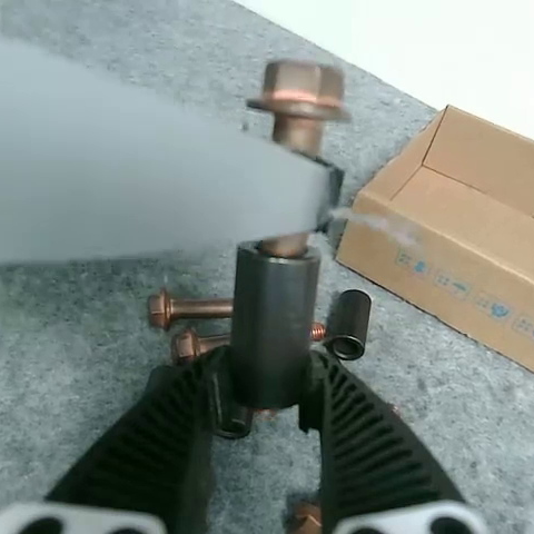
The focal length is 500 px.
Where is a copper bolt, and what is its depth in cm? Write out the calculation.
Pixel: (165, 308)
Endpoints: (149, 306), (221, 318)
Span in the image = sqrt((221 - 149)^2 + (318 - 306)^2) = 73 px
Physical span ≈ 3.4 cm
Distance = focal length * physical span / span in the image = 500 * 3.4 / 73 = 23.3 cm
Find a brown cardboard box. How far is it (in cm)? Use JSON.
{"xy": [521, 255], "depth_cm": 32.6}
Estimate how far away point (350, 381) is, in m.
0.109
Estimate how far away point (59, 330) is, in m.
0.226
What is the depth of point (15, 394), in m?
0.202
